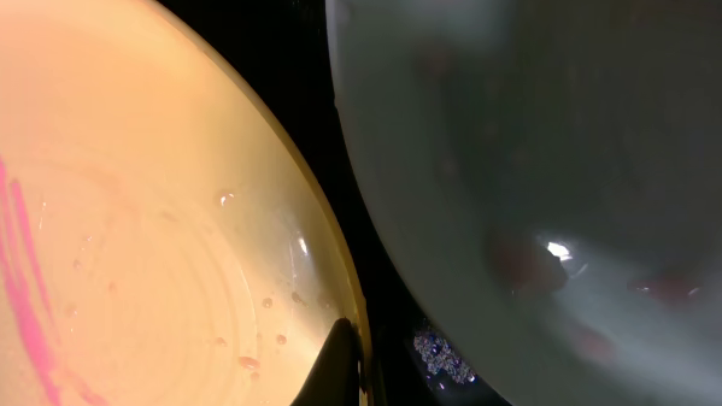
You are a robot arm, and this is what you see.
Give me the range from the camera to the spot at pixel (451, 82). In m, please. 0.076 metres
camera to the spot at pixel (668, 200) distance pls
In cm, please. 7.9 centimetres
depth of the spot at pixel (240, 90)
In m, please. 0.089 metres
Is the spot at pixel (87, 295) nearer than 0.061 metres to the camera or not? nope
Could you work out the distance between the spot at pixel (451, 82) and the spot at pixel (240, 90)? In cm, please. 4.7 centimetres
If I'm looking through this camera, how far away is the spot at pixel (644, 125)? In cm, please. 7.6 centimetres
